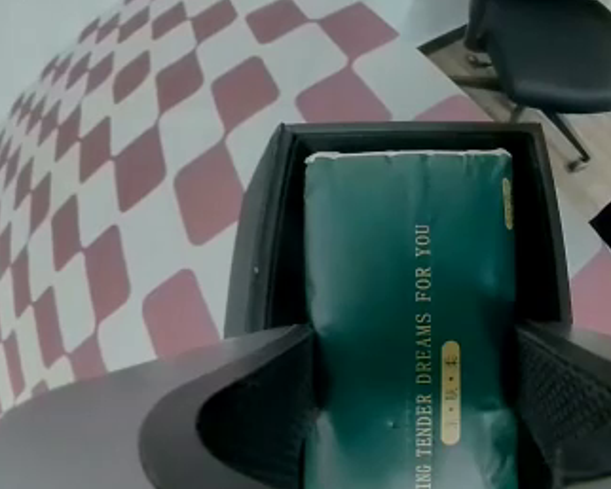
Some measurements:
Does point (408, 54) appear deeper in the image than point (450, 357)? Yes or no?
Yes

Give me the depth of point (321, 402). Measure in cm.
About 9.3 centimeters

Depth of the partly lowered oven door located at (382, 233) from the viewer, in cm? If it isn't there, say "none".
none

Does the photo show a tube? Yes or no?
No

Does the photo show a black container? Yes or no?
Yes

